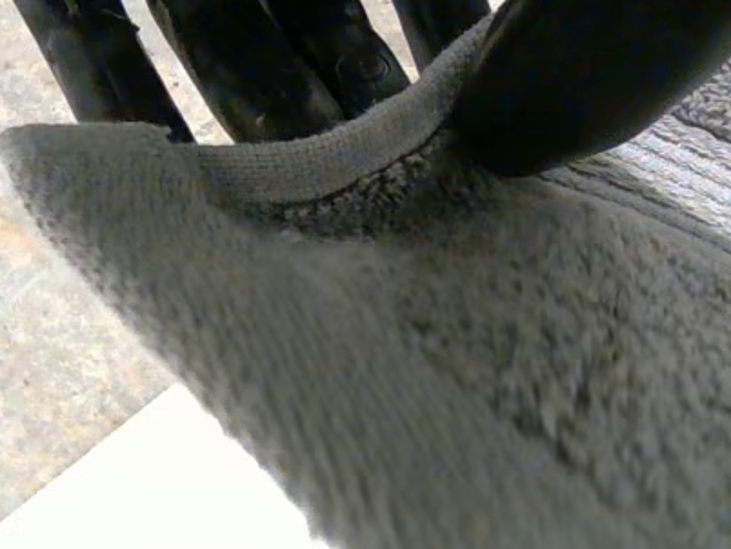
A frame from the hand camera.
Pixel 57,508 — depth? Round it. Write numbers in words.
Forty-seven centimetres
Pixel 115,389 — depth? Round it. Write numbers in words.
Fifty-three centimetres
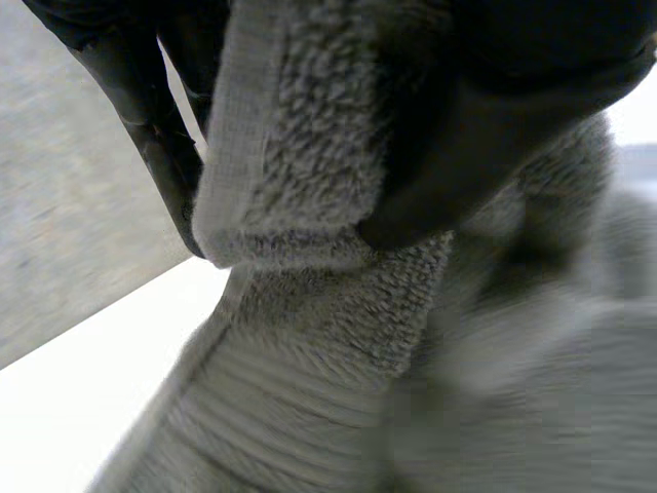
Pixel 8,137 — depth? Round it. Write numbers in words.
Forty-seven centimetres
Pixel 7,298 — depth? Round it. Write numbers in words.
Forty-nine centimetres
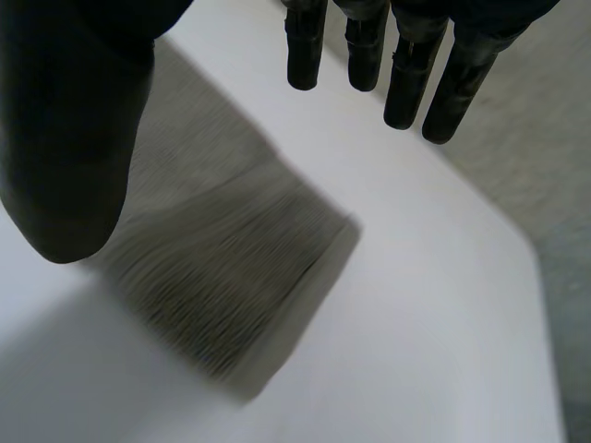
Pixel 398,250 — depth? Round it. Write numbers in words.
Thirty-eight centimetres
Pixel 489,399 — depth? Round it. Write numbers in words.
Thirty-three centimetres
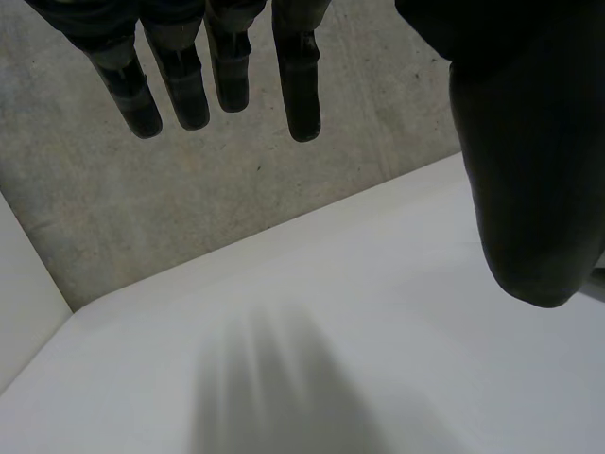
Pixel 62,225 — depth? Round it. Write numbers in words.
Fifty-six centimetres
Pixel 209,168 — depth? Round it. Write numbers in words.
Fifty-nine centimetres
